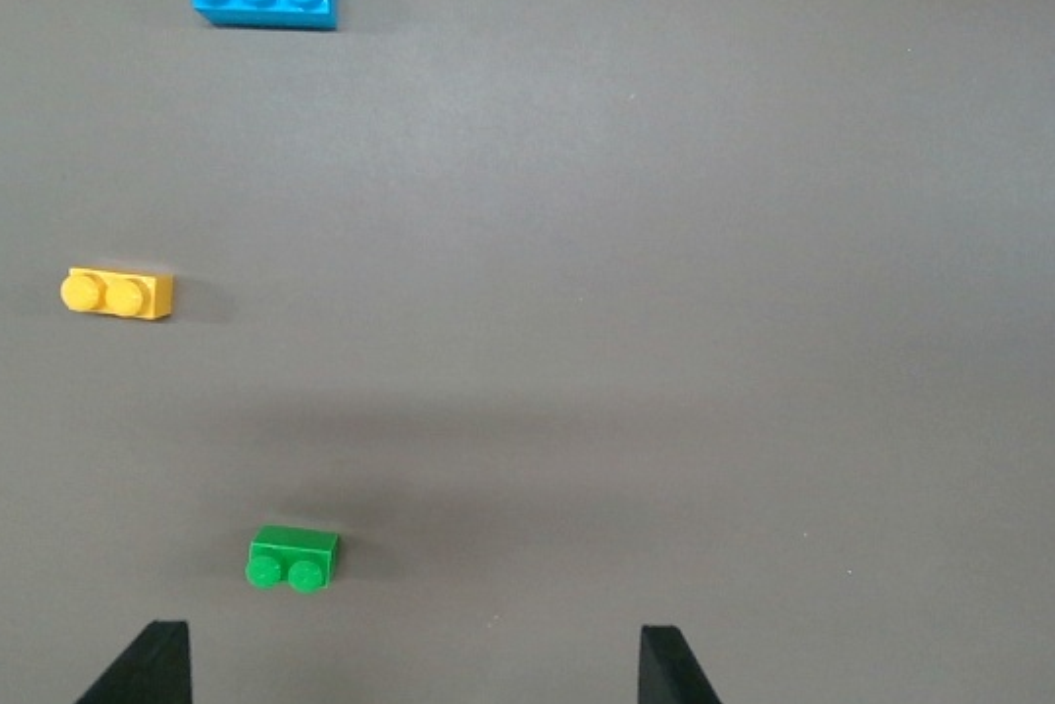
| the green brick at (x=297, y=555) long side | 6 cm |
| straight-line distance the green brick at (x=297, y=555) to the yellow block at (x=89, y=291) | 25 cm |
